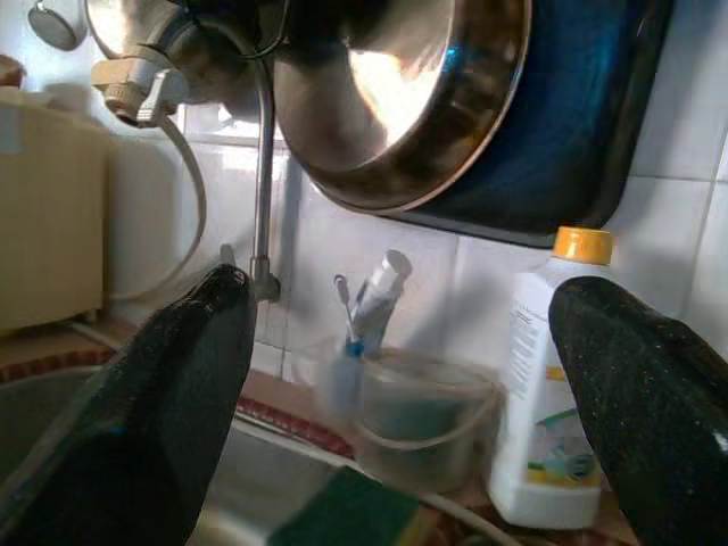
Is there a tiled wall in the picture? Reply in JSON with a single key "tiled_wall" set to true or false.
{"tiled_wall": true}

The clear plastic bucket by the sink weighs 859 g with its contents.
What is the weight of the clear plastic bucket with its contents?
The bucket weighs 859 g with its contents.

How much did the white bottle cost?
The photo doesn't show what the bottle cost, so I can't tell.

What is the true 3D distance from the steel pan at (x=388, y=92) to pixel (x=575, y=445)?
The estimated distance from pixel (x=575, y=445) to the steel pan at (x=388, y=92) is 12.0 in.

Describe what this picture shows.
A gripper's two dark fingers reach into a kitchen sink area with a bottle, a clear bucket and a sponge near a white tiled wall, where shiny metal pans and a dark tray hang.

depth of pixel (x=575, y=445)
Relative to the camera, pixel (x=575, y=445) sits at a depth of 13.1 in.

